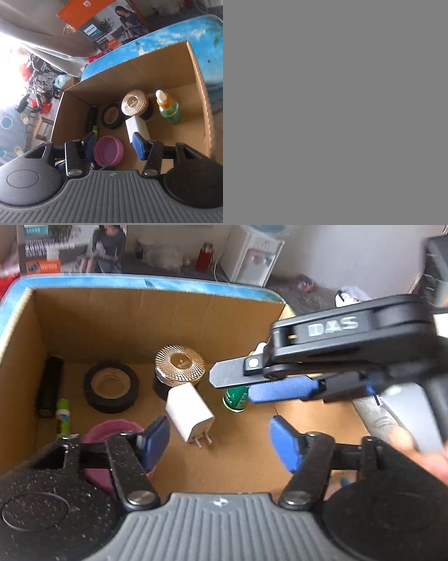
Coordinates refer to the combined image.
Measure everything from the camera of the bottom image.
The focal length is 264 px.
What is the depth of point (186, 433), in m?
0.264
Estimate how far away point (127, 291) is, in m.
0.264
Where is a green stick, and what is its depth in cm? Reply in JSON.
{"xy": [63, 415], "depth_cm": 23.9}
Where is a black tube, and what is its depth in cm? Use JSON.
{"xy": [50, 385], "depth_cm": 25.4}
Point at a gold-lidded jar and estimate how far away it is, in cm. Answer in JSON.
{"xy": [179, 365], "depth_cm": 29.8}
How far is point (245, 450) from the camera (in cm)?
29.6
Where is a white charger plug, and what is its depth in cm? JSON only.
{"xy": [188, 414], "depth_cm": 26.0}
